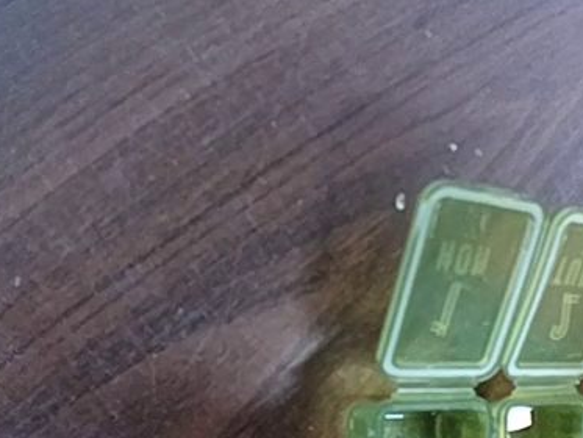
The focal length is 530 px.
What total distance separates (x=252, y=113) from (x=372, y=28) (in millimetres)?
41

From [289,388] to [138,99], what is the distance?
7.3 centimetres

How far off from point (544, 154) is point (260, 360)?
97 millimetres

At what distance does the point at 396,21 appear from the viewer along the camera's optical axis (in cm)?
13.3

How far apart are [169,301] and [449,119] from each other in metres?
0.083

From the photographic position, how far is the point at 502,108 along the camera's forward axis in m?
0.137

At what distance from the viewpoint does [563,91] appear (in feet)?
0.470

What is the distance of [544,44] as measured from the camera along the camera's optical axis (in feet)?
0.474

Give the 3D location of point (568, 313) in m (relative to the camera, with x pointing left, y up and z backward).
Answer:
(-0.058, -0.020, -0.099)

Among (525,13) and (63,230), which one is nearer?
(63,230)

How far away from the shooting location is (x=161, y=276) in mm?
111

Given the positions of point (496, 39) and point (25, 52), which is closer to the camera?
point (25, 52)

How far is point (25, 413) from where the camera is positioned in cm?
10.0

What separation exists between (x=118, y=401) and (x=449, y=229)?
0.077 metres

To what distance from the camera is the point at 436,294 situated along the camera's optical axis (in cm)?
9.4

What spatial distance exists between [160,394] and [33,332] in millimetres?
31

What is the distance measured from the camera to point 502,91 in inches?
5.41

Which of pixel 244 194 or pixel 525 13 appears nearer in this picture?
pixel 244 194

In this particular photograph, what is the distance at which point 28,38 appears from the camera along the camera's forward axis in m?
0.111

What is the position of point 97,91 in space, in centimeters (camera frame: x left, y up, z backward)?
(4.5, 2.9, -11.3)

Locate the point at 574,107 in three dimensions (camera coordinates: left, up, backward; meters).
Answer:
(-0.086, 0.035, -0.143)
